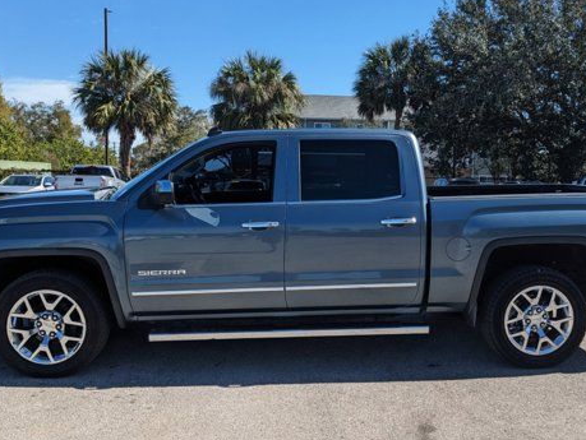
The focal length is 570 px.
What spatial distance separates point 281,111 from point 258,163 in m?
26.5

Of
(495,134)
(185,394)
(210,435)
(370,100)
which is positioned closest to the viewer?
(210,435)

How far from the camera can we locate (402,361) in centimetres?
483

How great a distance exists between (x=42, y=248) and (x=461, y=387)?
334 cm

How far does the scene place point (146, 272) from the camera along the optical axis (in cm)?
439

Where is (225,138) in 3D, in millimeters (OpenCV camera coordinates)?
(-547, -663, 4617)

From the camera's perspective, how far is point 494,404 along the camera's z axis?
155 inches

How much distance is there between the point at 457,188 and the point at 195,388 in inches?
131

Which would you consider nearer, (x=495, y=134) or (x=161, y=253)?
(x=161, y=253)

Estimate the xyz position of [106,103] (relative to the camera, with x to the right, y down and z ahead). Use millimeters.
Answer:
(-8805, -5500, 27140)

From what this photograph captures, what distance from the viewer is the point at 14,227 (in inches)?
172

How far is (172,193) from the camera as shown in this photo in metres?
4.28

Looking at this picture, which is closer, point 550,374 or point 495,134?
point 550,374

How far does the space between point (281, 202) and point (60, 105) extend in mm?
67685

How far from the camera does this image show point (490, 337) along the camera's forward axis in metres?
4.57

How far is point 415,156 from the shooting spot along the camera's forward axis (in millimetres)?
4621

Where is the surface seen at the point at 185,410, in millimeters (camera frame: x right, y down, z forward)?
(-739, 1313, 3942)

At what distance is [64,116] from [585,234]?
68.3m

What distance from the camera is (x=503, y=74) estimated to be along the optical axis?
2196 cm

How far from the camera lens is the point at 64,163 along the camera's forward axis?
41.9 metres

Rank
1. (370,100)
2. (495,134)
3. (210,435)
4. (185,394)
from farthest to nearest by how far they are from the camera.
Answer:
1. (370,100)
2. (495,134)
3. (185,394)
4. (210,435)

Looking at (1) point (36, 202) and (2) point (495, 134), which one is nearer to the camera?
(1) point (36, 202)

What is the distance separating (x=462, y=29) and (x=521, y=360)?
22.2 meters
